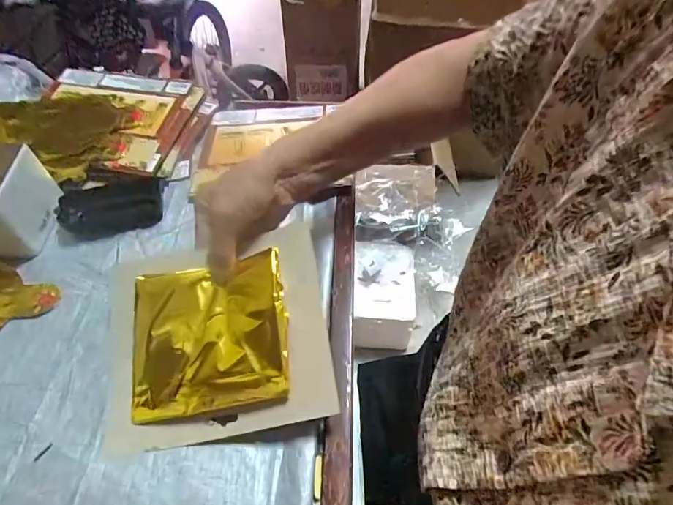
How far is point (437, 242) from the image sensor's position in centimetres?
111.0

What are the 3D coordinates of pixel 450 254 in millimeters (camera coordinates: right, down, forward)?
(362, 6, 1331)

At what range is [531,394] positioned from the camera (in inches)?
9.19

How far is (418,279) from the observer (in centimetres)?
128.0

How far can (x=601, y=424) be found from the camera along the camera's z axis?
0.630 feet

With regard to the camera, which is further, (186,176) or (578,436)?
(186,176)

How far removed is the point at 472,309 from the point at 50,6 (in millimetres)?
1012

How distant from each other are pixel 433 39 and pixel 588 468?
1.502 m

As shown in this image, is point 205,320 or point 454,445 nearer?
point 454,445

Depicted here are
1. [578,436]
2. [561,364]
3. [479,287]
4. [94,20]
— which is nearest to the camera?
[578,436]

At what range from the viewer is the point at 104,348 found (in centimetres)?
38.5

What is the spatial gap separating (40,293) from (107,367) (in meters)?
0.121

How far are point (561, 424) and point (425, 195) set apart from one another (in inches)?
38.14

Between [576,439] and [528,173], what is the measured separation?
0.563 feet

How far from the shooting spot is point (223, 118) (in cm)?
57.0

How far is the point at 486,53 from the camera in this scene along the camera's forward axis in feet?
1.190

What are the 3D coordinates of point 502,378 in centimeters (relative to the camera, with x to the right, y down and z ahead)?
(10.2, 7.7, 25.7)

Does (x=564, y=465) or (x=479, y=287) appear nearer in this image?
(x=564, y=465)

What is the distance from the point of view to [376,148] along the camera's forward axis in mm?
406

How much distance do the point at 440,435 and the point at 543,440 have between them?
104 mm

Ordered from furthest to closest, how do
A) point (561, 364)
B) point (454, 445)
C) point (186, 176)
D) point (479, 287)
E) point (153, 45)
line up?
point (153, 45) > point (186, 176) > point (479, 287) > point (454, 445) > point (561, 364)

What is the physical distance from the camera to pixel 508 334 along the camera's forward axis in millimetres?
252

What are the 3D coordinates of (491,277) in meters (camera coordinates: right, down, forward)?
(0.124, 0.020, 0.337)
